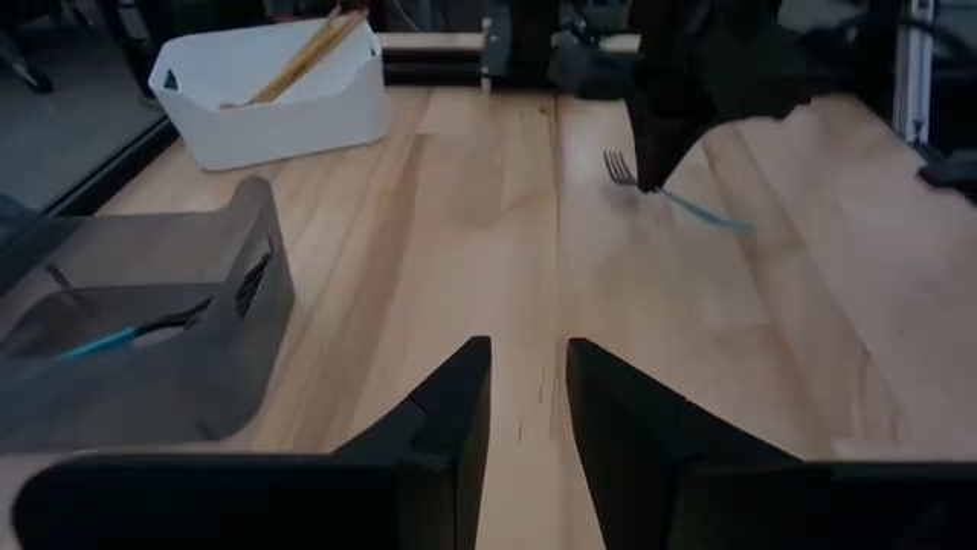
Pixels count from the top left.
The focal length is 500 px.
(1) Lateral offset, tool tip to the white bin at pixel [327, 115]? A rough figure will do. Reply in plain English.
Solution: With respect to the gripper tips, the lateral displacement of the white bin is 6 inches left.
(2) Tell me how far into the scene the white bin sits, measured from the camera. A rough figure will do. Reply in plain English.
Solution: The camera is separated from the white bin by 18 inches.
